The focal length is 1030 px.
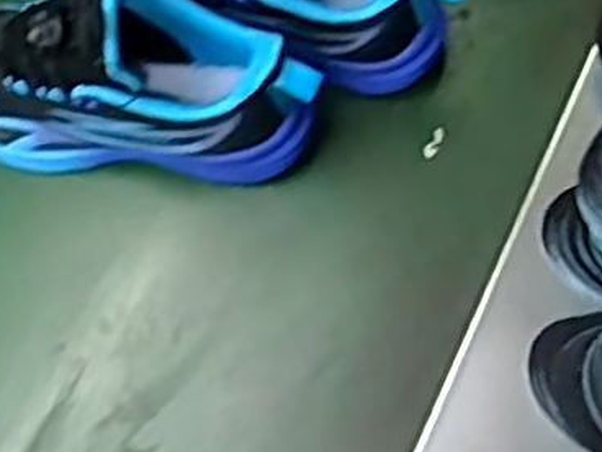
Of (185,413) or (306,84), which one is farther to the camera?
(185,413)

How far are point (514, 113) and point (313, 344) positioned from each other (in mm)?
183

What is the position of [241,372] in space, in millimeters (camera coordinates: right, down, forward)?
(-32, 79, 577)

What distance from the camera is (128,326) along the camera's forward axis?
606 millimetres

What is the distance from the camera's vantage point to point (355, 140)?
61.3cm

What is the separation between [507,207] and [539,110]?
0.064 meters

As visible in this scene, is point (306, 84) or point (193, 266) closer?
point (306, 84)

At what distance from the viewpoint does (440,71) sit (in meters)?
0.627

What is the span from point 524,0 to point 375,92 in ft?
0.385

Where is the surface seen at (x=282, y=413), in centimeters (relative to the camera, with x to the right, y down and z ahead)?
(-0.9, 9.8, 56.3)

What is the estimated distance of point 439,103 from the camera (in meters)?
0.622

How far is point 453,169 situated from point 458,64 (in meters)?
0.070

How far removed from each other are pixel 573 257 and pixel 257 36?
0.205 m

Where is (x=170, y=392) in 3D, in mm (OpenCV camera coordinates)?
(-71, 90, 587)

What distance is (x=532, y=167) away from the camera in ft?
1.949

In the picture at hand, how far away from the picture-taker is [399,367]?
22.39 inches

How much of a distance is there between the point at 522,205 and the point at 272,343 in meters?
0.160

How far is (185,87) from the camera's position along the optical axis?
2.039ft

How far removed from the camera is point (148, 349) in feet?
1.960

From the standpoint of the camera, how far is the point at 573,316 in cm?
55.2
